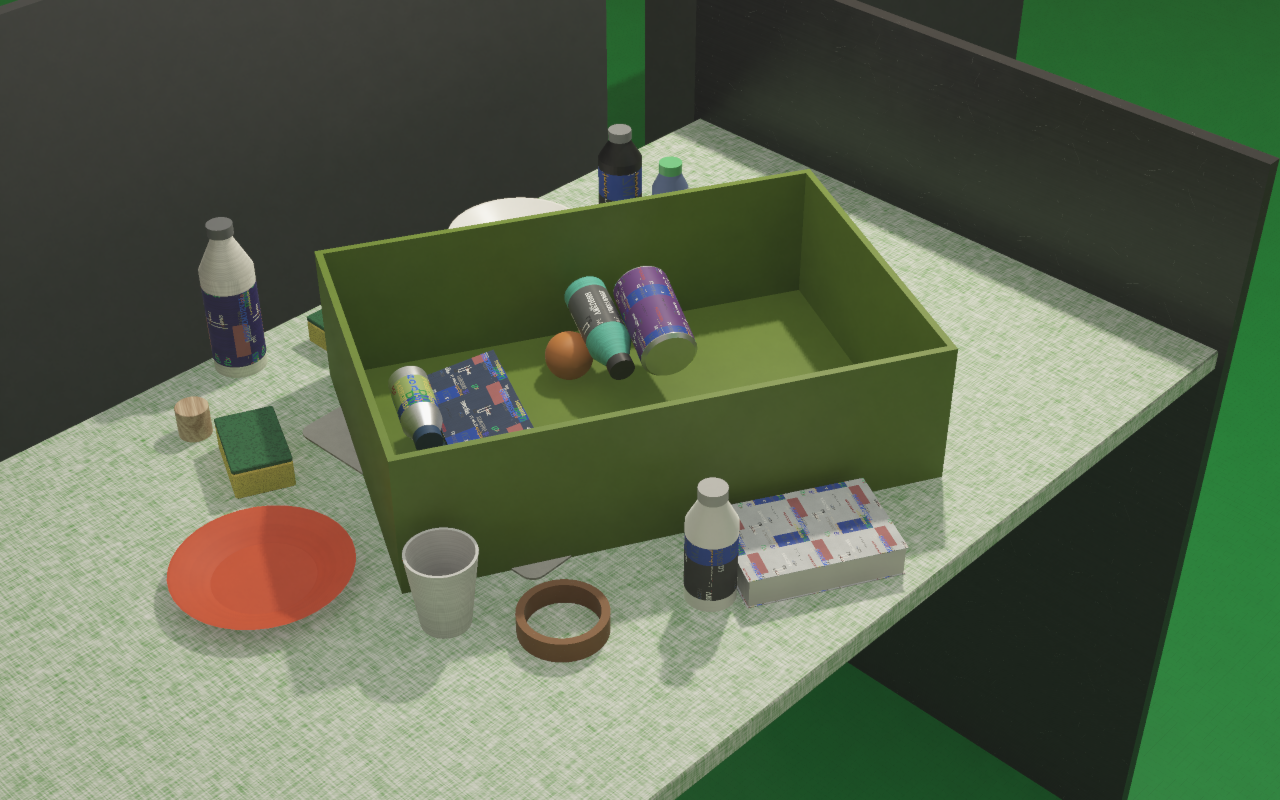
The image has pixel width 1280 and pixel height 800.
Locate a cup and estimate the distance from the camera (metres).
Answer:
(442,579), 1.710 metres

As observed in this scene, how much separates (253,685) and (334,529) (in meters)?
0.213

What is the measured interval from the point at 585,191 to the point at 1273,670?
55.28 inches

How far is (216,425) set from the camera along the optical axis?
6.503 feet

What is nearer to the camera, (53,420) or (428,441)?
(428,441)

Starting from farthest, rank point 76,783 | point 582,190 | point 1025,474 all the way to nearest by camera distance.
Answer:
1. point 582,190
2. point 1025,474
3. point 76,783

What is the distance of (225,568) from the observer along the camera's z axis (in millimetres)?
1847

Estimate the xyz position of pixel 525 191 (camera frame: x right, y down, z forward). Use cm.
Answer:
(-17.5, -31.9, 276.0)

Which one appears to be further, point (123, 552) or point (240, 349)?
point (240, 349)

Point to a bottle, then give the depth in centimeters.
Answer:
(231, 303), 206.1 centimeters

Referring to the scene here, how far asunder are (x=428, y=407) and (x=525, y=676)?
33.0cm

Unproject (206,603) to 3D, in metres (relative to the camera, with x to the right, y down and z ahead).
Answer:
(-0.431, 0.202, 1.797)

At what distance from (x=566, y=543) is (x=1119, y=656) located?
39.71 inches

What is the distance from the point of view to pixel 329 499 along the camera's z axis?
6.372 feet

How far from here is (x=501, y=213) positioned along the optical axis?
2.398 meters

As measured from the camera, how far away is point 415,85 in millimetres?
2502

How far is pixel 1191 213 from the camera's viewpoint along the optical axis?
2108mm

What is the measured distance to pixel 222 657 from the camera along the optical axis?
1.749 m

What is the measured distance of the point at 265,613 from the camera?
5.882 ft
